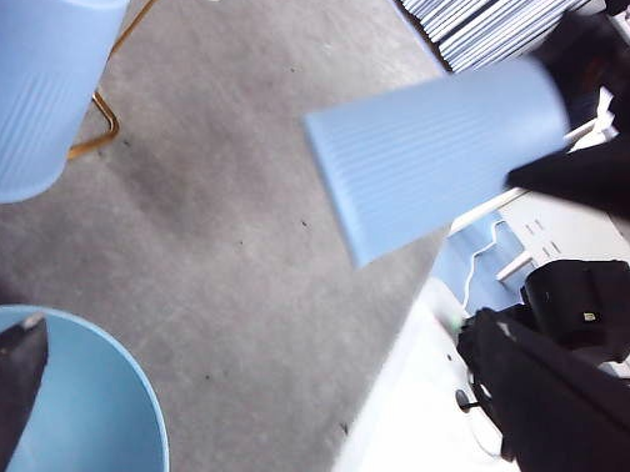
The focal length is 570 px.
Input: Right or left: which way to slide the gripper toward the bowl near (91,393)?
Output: left
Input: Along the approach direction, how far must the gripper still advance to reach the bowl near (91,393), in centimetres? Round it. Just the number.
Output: 10
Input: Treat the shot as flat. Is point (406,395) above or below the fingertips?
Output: below
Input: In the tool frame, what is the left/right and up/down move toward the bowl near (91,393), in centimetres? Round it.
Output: left 8, down 10
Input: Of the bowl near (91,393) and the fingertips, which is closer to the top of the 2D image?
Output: the fingertips
